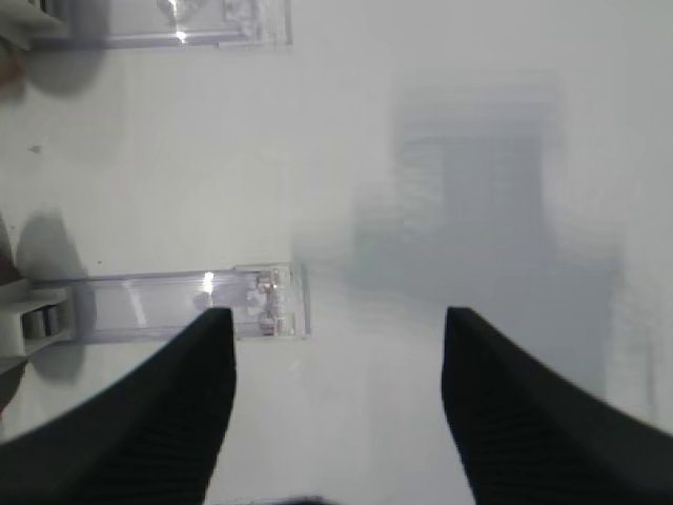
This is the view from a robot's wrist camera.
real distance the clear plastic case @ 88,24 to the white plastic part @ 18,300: 136 millimetres
